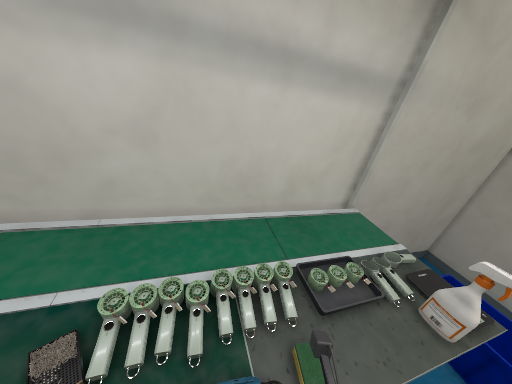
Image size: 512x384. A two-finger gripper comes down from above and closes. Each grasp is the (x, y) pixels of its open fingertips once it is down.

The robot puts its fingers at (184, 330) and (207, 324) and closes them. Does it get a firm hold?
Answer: Yes

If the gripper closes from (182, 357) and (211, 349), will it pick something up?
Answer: No

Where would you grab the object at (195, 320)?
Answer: [[182, 330], [209, 324]]

